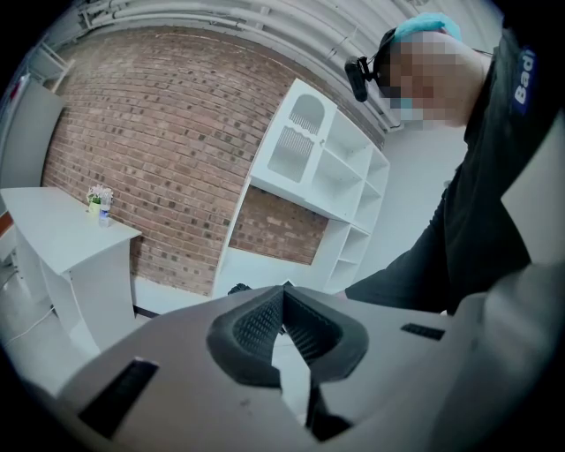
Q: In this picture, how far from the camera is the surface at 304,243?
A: The distance between the lens and the surface at 304,243 is 109.5 centimetres.
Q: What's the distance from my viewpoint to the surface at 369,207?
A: The distance between the lens and the surface at 369,207 is 102.4 centimetres.
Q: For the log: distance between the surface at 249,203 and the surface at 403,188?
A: The real-world distance between the surface at 249,203 and the surface at 403,188 is approximately 144.7 centimetres.
